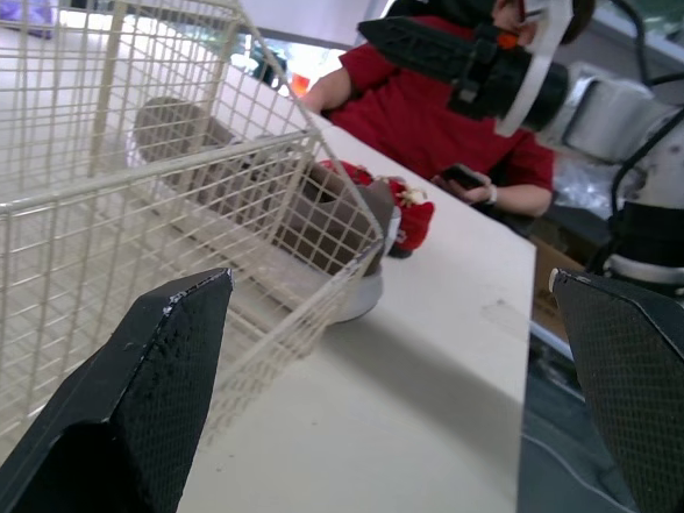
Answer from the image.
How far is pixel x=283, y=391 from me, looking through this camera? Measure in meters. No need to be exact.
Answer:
0.28 meters
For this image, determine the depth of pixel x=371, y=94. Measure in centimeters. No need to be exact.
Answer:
102 centimeters
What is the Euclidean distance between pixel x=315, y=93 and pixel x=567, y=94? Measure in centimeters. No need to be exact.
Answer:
75 centimeters
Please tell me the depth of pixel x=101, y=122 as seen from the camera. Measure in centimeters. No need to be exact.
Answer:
32 centimeters
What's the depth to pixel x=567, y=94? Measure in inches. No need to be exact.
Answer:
12 inches
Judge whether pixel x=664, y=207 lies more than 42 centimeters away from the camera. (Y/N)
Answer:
N
